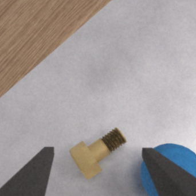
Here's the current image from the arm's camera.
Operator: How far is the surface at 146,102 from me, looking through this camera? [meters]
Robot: 0.265 m
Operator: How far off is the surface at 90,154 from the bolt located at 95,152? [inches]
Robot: 0.3 in
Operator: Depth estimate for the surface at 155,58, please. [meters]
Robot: 0.287 m
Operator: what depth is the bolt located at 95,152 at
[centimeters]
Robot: 22.0 cm
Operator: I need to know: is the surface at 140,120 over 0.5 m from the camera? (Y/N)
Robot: N
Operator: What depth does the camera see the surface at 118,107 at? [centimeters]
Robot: 26.4 cm
